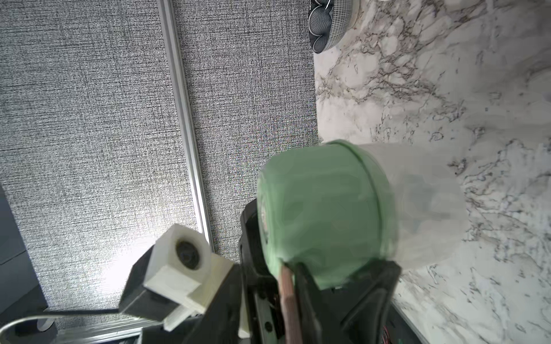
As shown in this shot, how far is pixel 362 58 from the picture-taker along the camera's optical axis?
0.334 meters

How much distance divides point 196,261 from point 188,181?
0.546 metres

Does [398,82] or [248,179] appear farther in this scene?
[248,179]

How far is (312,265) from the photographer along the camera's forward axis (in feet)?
0.296

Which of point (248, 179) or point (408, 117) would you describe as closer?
point (408, 117)

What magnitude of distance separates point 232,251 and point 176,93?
0.517 meters

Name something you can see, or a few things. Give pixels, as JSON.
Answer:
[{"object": "clear cup", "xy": [423, 202]}]

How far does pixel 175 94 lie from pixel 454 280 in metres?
0.676

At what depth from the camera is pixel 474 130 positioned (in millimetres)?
179

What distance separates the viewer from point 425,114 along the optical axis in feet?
0.744

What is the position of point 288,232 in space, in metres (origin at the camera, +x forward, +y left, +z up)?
(0.090, -0.009, -0.029)

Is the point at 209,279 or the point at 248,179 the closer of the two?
the point at 209,279

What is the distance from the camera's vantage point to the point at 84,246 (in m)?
0.627

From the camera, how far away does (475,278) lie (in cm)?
19.3

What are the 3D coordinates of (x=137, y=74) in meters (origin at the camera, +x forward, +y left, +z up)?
(0.560, 0.381, 0.251)

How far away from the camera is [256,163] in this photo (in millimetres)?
644

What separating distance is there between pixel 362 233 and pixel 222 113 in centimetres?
58.0

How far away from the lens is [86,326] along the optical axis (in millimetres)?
679
